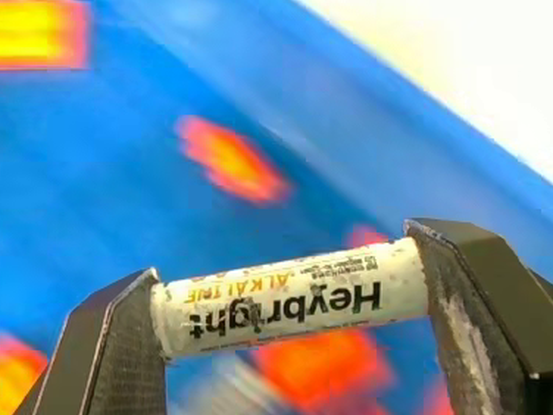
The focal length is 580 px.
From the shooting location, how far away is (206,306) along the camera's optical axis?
3.72 inches

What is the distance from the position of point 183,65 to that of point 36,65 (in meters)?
0.056

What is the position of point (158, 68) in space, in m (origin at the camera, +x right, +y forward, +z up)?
(-0.045, 0.220, 0.053)

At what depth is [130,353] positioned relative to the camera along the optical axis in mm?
80

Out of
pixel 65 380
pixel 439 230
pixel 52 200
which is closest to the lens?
pixel 65 380

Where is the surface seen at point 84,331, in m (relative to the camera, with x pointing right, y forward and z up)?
(-0.025, 0.075, -0.017)

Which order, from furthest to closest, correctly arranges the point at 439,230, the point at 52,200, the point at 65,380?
the point at 52,200 → the point at 439,230 → the point at 65,380

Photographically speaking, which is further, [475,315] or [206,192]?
[206,192]

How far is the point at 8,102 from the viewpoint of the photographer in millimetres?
209

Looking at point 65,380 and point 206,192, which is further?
point 206,192

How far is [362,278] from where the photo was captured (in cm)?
9.5

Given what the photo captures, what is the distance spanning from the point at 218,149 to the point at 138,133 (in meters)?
0.030

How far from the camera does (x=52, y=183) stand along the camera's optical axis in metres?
0.199

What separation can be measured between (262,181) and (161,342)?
11.3cm

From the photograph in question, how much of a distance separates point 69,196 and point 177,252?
0.143ft

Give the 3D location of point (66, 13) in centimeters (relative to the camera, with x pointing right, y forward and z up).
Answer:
(-8.3, 22.6, 7.7)

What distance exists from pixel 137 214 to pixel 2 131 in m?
0.061

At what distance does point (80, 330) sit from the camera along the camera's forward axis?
0.247 feet

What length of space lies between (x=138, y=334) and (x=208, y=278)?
16 mm

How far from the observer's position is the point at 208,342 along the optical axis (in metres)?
0.095

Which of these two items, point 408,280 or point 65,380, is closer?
point 65,380

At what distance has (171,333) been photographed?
9.6 cm

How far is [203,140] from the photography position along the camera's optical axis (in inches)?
8.24
